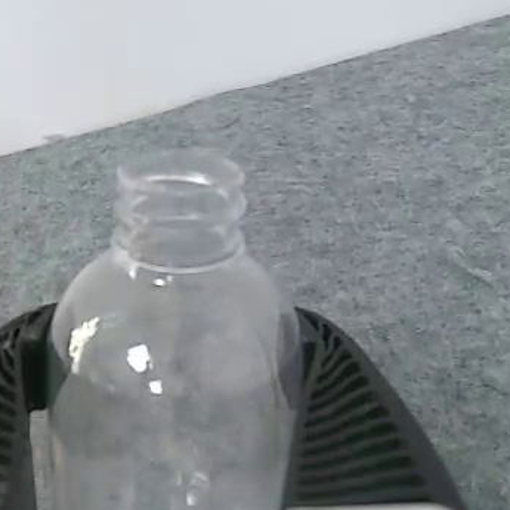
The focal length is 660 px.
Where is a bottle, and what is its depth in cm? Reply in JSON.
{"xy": [176, 367], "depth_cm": 10.7}
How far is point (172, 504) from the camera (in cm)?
11.0
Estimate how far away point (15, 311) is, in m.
0.343
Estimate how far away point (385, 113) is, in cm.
41.0
